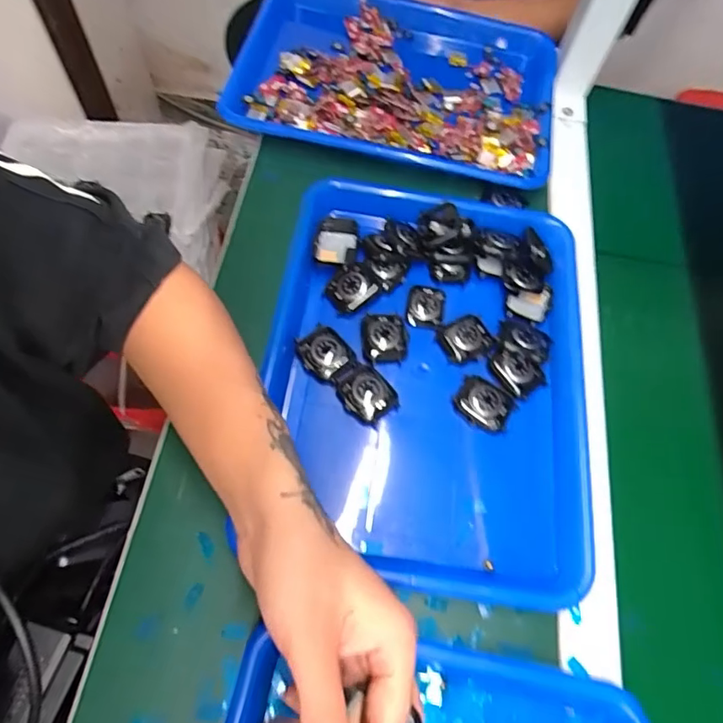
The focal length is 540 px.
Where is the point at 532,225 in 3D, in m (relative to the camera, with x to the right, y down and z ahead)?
(0.157, -0.125, 0.485)

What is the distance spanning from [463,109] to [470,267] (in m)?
0.201

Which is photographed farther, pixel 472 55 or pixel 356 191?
pixel 472 55

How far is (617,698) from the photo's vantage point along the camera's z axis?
0.329m

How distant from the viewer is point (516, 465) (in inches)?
16.06

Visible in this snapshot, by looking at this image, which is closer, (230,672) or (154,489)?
(230,672)

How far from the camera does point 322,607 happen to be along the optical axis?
25.4cm

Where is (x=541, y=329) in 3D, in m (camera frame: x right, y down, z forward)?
(0.155, -0.028, 0.459)

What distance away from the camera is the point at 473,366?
44.1cm

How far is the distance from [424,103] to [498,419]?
351 millimetres

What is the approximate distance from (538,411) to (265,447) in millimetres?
235

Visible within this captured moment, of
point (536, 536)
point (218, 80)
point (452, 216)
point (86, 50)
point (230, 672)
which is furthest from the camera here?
point (218, 80)

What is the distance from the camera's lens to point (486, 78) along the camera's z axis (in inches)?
23.19

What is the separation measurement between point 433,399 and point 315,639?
218 millimetres

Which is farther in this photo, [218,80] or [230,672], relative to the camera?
[218,80]

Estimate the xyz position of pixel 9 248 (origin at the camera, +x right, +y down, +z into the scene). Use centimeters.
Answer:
(-19.6, -6.3, 30.0)

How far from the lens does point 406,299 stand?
1.536 feet

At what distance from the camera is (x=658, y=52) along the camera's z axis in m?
1.160

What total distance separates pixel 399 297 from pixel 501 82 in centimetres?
30.9

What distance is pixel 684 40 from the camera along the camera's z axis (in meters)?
1.099

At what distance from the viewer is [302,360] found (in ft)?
1.419

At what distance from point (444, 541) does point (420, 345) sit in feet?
0.509

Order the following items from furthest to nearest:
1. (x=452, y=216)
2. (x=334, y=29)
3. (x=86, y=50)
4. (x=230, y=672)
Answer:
1. (x=86, y=50)
2. (x=334, y=29)
3. (x=452, y=216)
4. (x=230, y=672)
